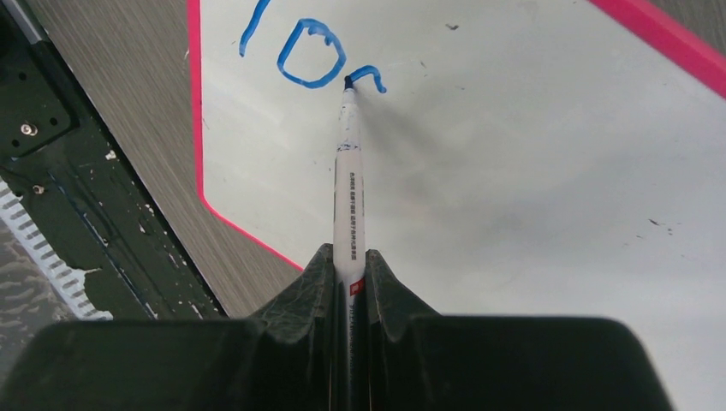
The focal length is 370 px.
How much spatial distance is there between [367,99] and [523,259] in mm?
112

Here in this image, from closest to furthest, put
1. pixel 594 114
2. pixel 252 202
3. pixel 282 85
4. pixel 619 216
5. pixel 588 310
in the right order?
pixel 594 114 < pixel 619 216 < pixel 282 85 < pixel 588 310 < pixel 252 202

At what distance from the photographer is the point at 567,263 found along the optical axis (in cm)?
17.5

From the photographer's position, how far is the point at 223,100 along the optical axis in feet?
0.645

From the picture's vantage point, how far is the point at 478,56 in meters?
0.120

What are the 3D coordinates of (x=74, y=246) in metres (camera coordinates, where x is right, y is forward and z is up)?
(-0.263, 0.340, -0.033)

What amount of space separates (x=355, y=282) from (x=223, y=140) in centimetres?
15.8

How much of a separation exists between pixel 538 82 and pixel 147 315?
0.382m

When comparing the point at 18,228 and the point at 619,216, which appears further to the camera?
the point at 18,228

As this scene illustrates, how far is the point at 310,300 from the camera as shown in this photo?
0.091m

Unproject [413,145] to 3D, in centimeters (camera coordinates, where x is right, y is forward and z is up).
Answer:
(2.4, 16.4, 2.8)

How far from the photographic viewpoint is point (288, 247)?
32.0 centimetres

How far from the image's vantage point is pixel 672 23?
0.306 ft

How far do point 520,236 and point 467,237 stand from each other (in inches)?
1.07

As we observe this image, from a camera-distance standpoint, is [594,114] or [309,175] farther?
[309,175]

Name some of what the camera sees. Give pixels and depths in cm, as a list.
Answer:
- marker (348, 171): 12.7 cm

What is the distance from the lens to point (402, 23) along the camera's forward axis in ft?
0.400

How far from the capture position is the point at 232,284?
352mm
